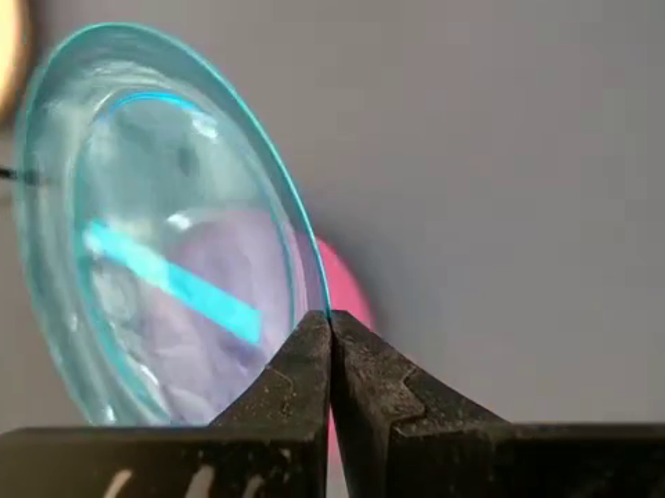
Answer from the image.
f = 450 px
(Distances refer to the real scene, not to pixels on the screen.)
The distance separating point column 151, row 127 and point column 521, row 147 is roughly 21 centimeters.
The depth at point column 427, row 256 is 30 centimeters.
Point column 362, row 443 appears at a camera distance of 8 centimeters.
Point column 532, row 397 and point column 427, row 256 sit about 11 centimeters from each other.
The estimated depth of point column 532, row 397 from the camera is 28 centimeters.
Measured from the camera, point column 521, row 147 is 27 centimeters away.
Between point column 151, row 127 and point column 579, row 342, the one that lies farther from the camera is point column 579, row 342.
